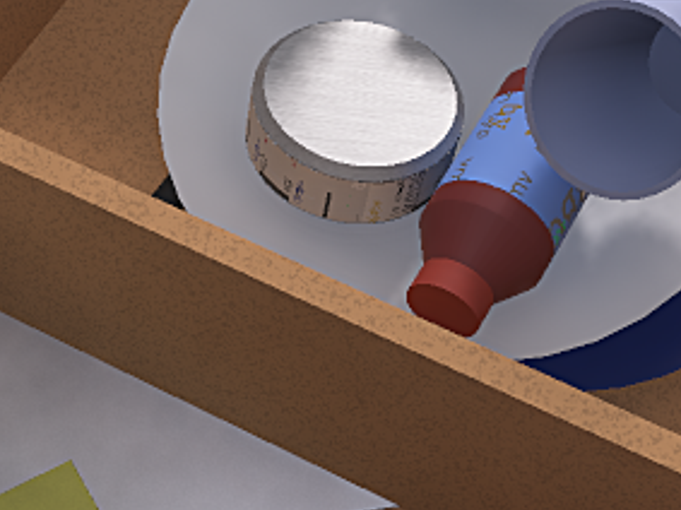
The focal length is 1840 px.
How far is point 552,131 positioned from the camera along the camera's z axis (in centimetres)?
68.1

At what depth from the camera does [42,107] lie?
83.1 cm

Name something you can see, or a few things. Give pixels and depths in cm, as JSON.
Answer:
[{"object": "cup", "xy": [641, 90], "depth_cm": 73.3}, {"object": "bottle", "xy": [492, 220], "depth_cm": 68.0}]

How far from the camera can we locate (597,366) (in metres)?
0.744

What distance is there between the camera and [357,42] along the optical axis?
0.741 meters

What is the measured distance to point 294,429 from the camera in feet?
2.356
